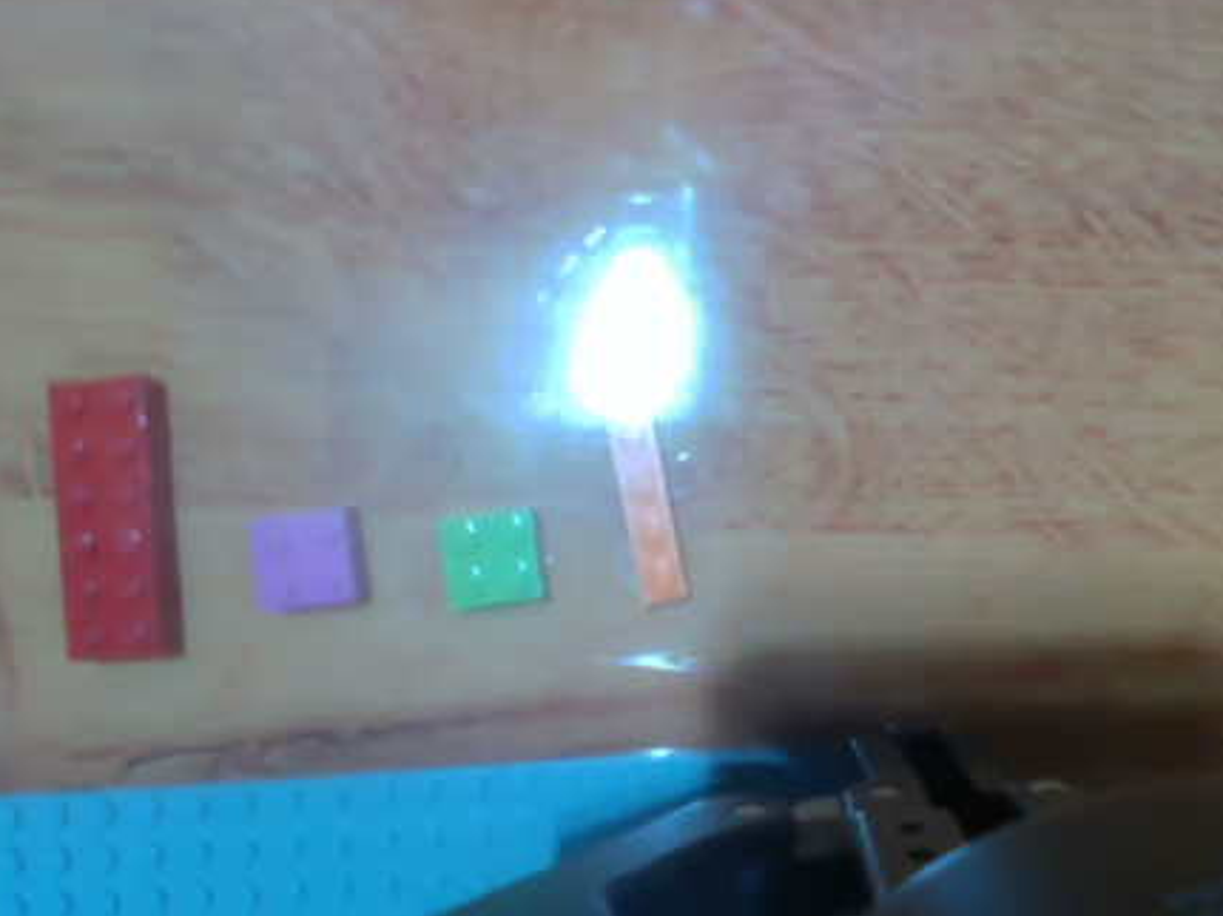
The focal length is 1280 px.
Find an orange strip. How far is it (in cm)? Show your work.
Pixel: (649, 539)
Endpoints: (631, 428), (666, 604)
Size in the image = √((666 - 631)² + (604 - 428)²) = 179 px
True size ≈ 3.2 cm
Distance = focal length · true size / size in the image = 1280 · 3.2 / 179 = 22.9 cm
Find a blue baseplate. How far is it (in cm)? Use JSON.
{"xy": [157, 866], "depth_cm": 22.2}
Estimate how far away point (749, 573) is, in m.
0.229
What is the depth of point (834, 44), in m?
0.229
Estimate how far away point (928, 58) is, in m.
0.229
